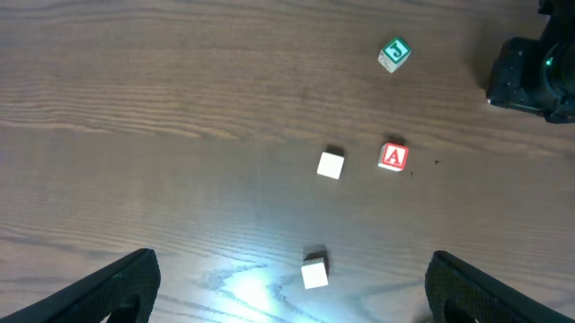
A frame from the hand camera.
horizontal and vertical gripper correction for the block at 393,54 (mm): right 143 / up 29
TCP advance needed to reach the block at 393,54 (mm): 352
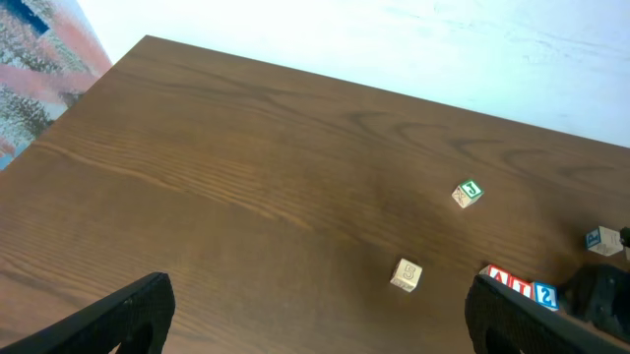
TCP advance needed to reach the block at 406,276 (mm): 252
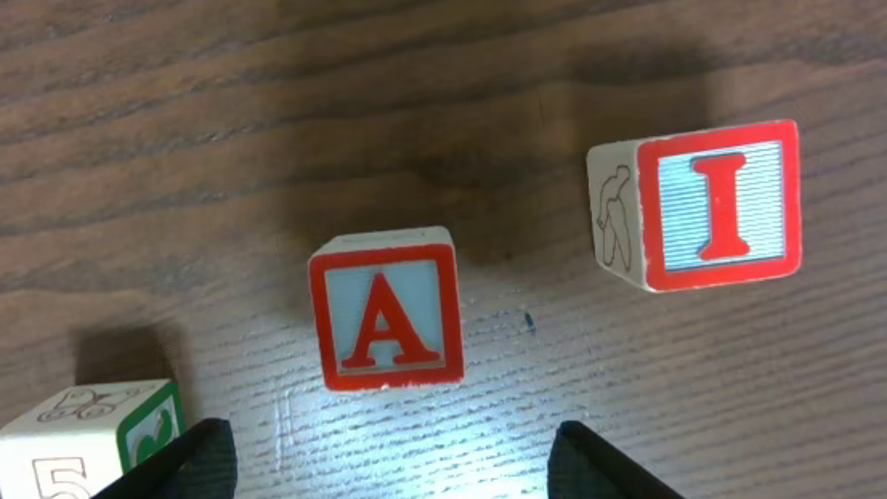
TCP advance needed to reach the block at 695,191 (mm): 24
